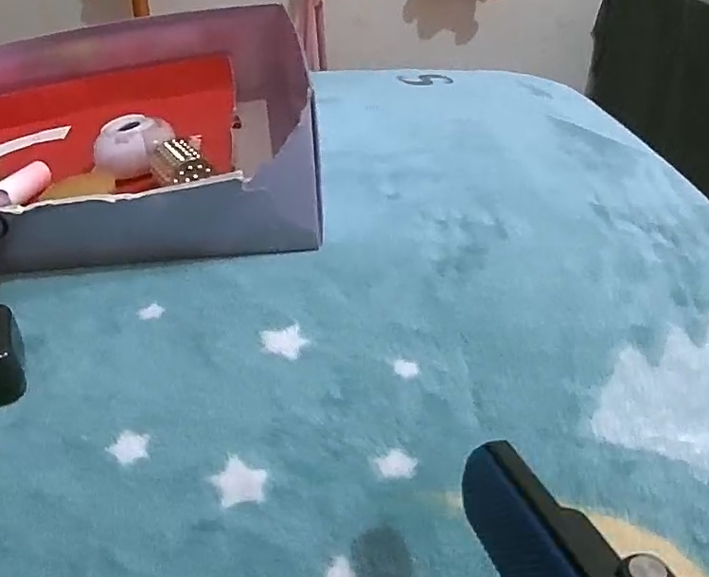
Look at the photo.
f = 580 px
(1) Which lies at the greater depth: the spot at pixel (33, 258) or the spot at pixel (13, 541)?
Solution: The spot at pixel (33, 258).
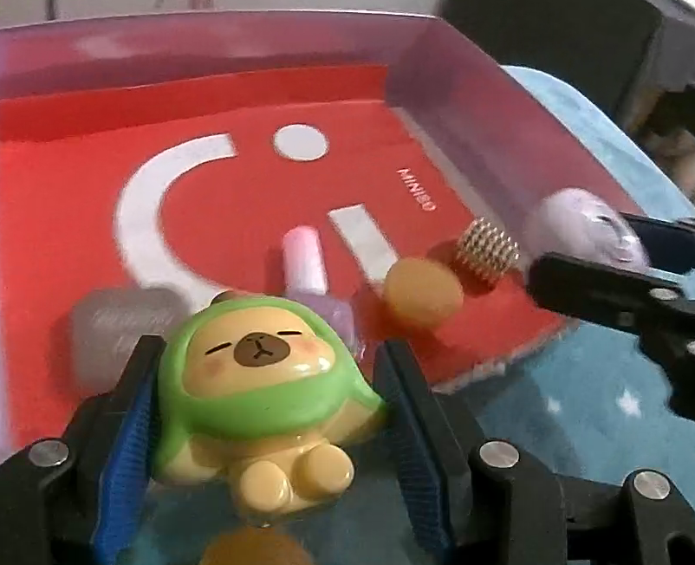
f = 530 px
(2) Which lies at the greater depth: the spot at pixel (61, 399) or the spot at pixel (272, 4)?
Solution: The spot at pixel (272, 4).
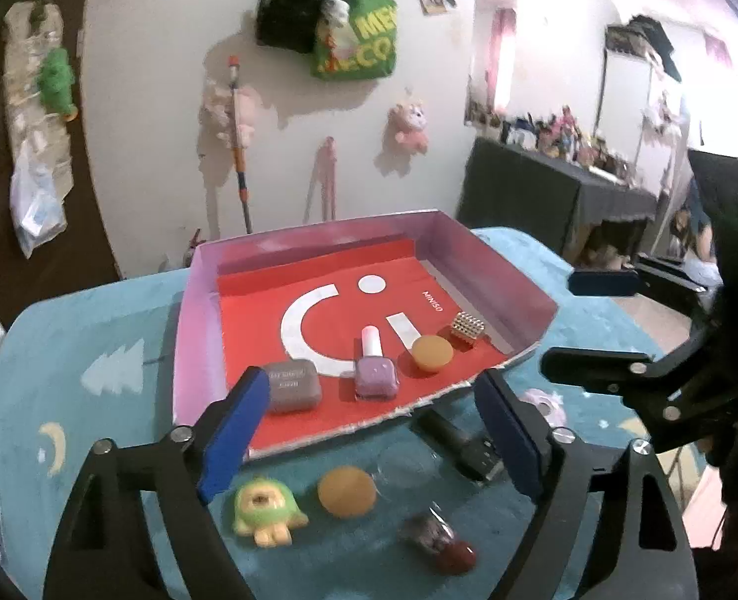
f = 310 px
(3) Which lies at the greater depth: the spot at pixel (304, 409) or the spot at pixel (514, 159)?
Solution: The spot at pixel (514, 159).
